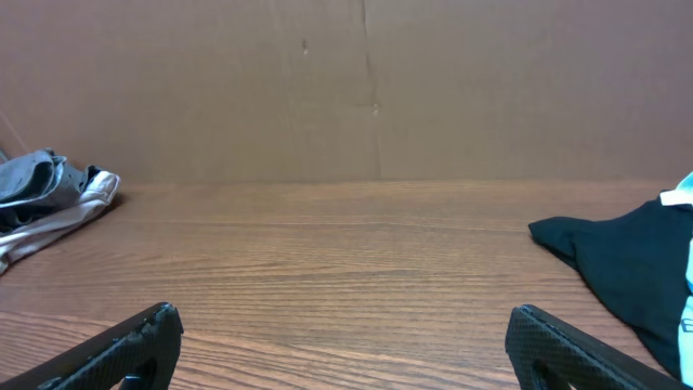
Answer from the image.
Question: Would the hand remain short of the black garment at (626,250) following a 40 cm forward move along its axis? Write 1 for yes and 0 for no.
Answer: 0

Question: Which way, and how far, should the hand shift sideways to be centered on the black garment at (626,250)? (in cm) Count left as positive.
Answer: -28.5

